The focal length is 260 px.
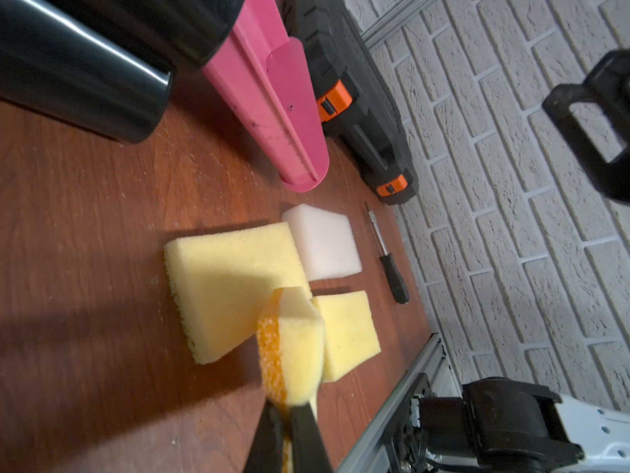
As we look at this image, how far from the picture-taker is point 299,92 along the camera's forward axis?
0.274 metres

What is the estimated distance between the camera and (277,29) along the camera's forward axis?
11.32 inches

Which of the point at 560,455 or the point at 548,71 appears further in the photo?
the point at 548,71

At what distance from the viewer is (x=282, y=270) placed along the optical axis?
21.2 cm

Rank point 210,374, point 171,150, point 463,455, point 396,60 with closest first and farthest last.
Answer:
point 210,374, point 171,150, point 463,455, point 396,60

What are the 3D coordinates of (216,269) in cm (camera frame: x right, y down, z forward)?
(-6.3, 2.0, 16.1)

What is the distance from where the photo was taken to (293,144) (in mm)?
197

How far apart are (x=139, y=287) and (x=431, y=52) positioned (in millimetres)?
800

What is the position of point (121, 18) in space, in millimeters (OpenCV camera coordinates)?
(-73, -77, 95)

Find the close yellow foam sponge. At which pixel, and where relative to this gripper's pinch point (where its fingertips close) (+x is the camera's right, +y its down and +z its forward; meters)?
(296, 340), offset (0.004, -0.023, -0.012)

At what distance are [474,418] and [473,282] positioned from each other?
0.361m

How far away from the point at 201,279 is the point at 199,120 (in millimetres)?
135

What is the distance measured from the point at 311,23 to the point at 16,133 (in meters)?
0.361

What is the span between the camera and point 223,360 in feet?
0.539

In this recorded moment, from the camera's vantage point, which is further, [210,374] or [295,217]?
[295,217]

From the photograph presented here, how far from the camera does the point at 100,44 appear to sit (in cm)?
10.1

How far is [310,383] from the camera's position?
8.0 centimetres

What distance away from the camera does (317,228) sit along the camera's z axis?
274 mm
